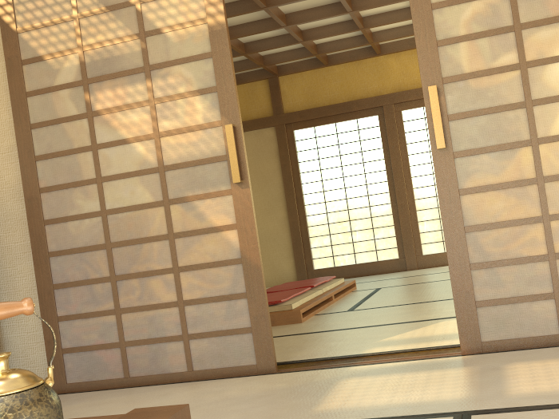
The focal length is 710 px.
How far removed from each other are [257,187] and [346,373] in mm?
6775

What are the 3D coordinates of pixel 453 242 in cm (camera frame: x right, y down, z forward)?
(83, 16, 336)

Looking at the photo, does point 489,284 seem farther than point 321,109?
No

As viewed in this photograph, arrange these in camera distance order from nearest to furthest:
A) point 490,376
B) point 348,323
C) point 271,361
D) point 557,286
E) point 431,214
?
point 490,376 → point 557,286 → point 271,361 → point 348,323 → point 431,214

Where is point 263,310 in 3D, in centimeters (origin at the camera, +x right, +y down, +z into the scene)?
(-8, 52, 363)

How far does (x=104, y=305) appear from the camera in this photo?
12.8 ft

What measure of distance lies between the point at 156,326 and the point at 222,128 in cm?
111

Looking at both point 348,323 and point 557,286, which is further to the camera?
point 348,323

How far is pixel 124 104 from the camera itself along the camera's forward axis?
12.6 feet

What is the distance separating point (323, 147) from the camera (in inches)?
382

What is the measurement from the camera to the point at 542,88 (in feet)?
10.7

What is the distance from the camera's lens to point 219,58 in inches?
145

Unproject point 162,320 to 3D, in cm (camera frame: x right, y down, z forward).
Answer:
(-62, 59, 380)

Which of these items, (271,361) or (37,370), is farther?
(37,370)

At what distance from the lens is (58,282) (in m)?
3.97

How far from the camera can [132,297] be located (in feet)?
12.6

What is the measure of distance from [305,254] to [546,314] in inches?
259

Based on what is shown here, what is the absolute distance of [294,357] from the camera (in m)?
3.96

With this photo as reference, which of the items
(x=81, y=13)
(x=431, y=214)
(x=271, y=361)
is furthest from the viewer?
(x=431, y=214)

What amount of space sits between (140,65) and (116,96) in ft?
0.68

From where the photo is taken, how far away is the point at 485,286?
333 centimetres

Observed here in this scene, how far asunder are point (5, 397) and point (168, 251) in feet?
8.68

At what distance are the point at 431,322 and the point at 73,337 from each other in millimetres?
2172
